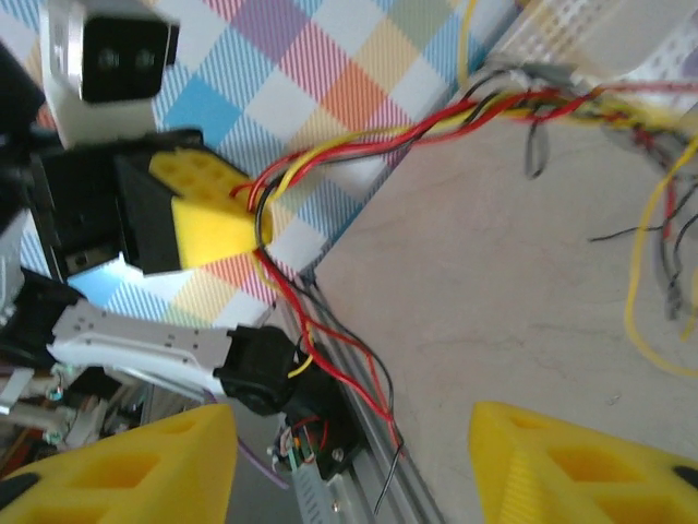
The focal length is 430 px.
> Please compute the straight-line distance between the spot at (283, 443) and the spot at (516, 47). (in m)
The straight-line distance between the spot at (283, 443) and the spot at (516, 47) is 0.565 meters.
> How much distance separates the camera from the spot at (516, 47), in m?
The camera is separated from the spot at (516, 47) by 0.504 meters.
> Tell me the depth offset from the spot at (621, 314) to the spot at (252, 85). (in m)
The extra depth of the spot at (252, 85) over the spot at (621, 314) is 0.336 meters.
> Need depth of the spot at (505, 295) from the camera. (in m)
The depth of the spot at (505, 295) is 0.424 meters.
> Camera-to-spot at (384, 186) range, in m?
The camera is separated from the spot at (384, 186) by 0.735 meters.
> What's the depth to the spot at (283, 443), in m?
The estimated depth of the spot at (283, 443) from the camera is 0.549 meters.
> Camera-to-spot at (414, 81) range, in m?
Looking through the camera, the spot at (414, 81) is about 0.739 meters away.
